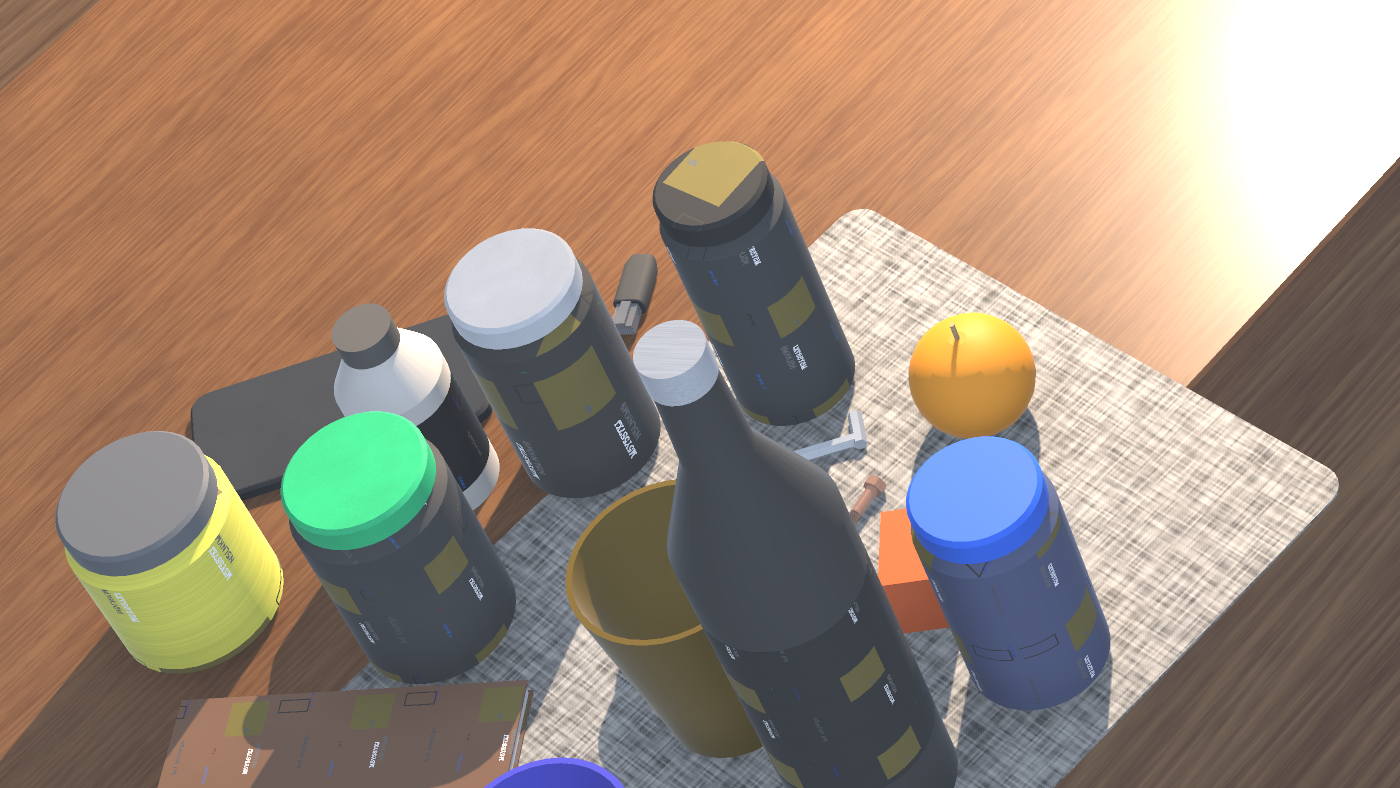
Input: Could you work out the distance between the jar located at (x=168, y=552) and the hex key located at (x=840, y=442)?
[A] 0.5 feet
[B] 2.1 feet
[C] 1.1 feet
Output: C
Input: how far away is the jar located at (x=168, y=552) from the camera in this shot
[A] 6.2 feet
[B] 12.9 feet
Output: A
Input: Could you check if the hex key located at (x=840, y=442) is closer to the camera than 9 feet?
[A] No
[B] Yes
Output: B
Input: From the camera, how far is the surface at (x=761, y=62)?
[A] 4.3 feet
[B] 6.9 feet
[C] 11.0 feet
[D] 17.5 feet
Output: B
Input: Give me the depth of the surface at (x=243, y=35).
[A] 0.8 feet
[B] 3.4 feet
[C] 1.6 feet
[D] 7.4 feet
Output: D
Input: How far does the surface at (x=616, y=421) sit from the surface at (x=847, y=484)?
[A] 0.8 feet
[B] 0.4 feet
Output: B
